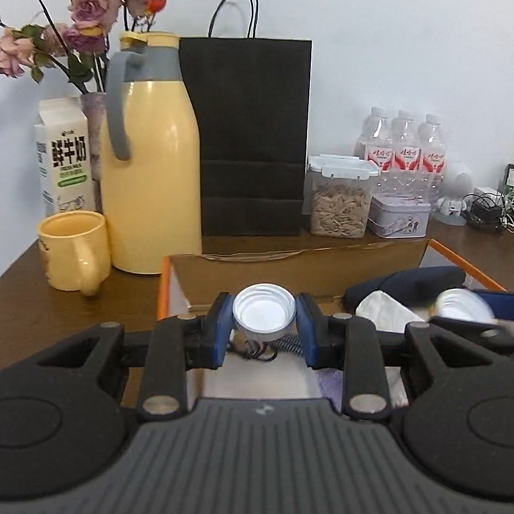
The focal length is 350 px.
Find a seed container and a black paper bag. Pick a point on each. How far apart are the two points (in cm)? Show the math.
Seed container: pixel (339, 196), depth ~ 57.5 cm
Black paper bag: pixel (251, 135), depth ~ 55.2 cm
Gap in the image plane ~ 17.3 cm
Depth gap = 57.5 - 55.2 = 2.3 cm
Straight-line distance = sqrt(gap in the image plane**2 + depth gap**2) = sqrt(17.3**2 + 2.3**2) = 17.5 cm
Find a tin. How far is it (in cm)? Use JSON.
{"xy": [398, 218], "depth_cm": 59.7}
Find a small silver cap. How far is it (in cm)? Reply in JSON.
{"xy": [264, 311], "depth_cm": 14.0}
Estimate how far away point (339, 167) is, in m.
0.552
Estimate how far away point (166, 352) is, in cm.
8.1
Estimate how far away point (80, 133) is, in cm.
47.5
